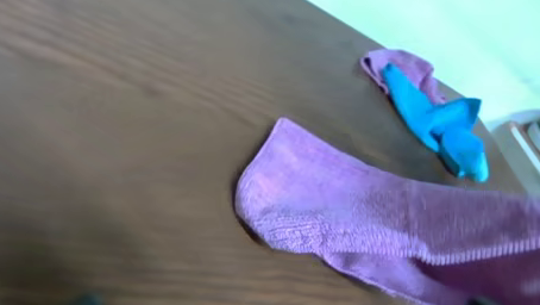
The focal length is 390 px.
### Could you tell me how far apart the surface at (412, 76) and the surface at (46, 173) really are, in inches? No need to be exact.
Approximately 25 inches

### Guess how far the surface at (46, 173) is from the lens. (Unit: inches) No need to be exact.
Approximately 9 inches

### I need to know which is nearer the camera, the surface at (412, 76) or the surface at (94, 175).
The surface at (94, 175)

